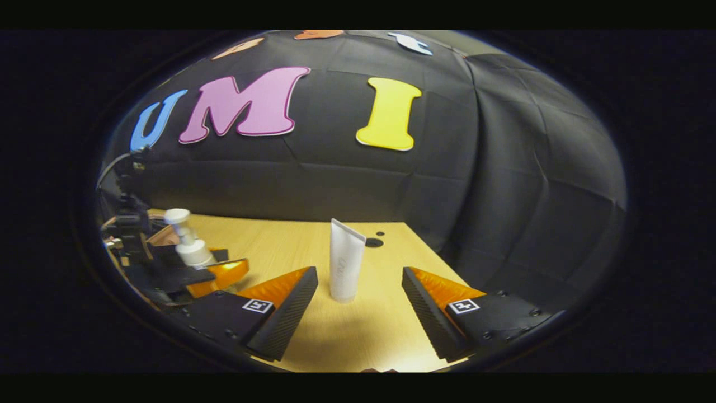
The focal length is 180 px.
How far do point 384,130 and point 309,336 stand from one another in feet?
1.667

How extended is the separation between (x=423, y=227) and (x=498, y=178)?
342mm

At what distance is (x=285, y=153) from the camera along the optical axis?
1.295 feet

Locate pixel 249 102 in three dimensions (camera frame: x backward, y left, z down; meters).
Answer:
(-0.314, 0.281, -0.302)

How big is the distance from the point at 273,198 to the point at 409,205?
1.311 feet

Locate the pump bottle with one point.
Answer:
(187, 240)

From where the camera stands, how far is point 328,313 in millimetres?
208

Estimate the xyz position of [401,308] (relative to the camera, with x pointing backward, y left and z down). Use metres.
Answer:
(-0.224, -0.065, 0.178)

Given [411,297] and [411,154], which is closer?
[411,297]

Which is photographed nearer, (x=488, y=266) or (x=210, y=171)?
(x=210, y=171)

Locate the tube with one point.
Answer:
(345, 260)

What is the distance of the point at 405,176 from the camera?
48.6 centimetres

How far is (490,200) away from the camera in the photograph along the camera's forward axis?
0.490 meters

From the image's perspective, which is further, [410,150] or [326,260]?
[410,150]

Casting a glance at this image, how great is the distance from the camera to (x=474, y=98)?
46.1 cm

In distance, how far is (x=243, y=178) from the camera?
398mm

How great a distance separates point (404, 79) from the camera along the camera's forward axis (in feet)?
1.259

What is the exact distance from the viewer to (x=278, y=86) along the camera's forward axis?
1.047 feet

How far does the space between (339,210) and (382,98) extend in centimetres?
37.8
